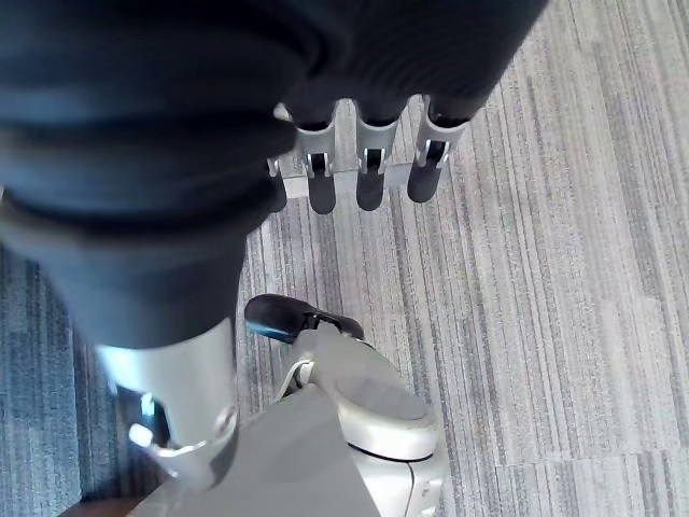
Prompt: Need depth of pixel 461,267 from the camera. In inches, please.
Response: It's 20.3 inches away.

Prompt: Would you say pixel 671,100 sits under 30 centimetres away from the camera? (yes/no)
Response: no

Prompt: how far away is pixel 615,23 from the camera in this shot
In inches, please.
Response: Looks like 21.0 inches.

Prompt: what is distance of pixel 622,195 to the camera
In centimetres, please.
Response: That's 50.5 centimetres.

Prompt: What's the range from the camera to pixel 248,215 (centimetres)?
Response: It's 6.4 centimetres away.

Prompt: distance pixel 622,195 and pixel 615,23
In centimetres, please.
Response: Roughly 28.7 centimetres in a straight line.

